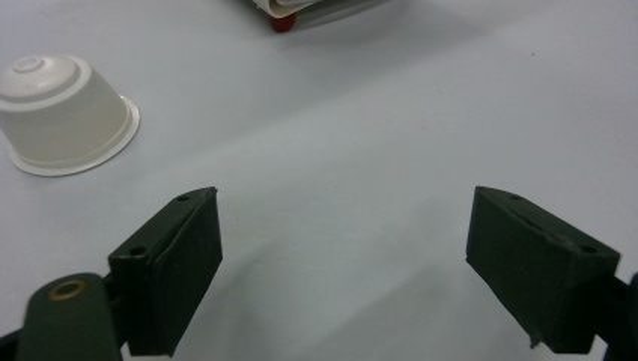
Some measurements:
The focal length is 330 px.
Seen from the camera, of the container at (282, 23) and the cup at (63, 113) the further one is the container.
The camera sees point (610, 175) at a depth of 142 millimeters.
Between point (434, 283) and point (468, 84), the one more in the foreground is point (434, 283).
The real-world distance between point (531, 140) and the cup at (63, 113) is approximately 200 millimeters.
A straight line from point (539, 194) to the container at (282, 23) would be 167 millimeters long.
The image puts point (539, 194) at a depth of 134 millimeters.
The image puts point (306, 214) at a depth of 126 millimeters.
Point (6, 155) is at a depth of 141 millimeters.
